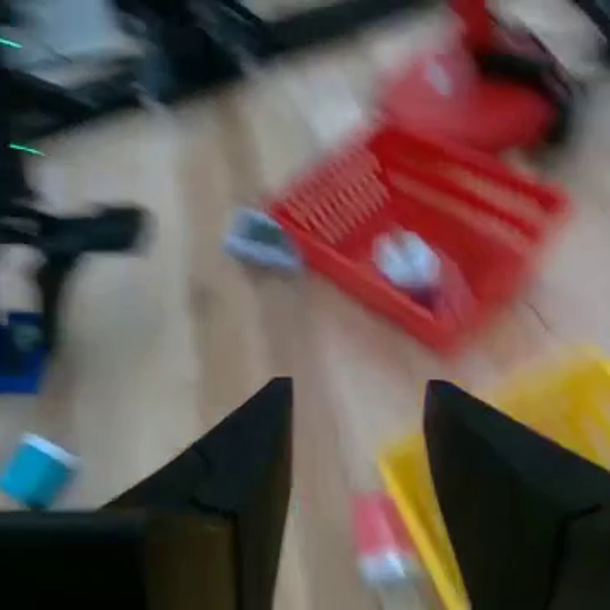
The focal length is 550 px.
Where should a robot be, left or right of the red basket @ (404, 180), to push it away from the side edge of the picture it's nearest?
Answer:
Right
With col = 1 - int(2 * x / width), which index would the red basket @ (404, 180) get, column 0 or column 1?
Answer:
Column 0
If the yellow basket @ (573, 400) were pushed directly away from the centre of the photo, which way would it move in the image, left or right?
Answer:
Right
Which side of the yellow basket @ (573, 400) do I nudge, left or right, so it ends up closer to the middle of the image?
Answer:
Right
